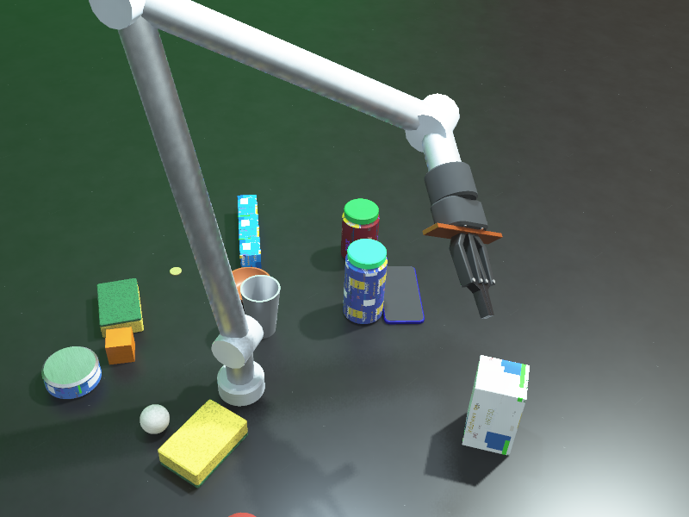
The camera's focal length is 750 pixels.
Query: Depth estimate for the cup at <262, 308>, please.
Result: 1.21 m
Query: distance from the phone at <402, 296> to the box at <496, 405>?
Result: 0.35 m
Query: So how far away from us is the phone at <402, 296> in this picture?
Result: 1.34 m
Query: Compute the depth of the ball at <154, 419> in camera coordinates.
Result: 1.09 m
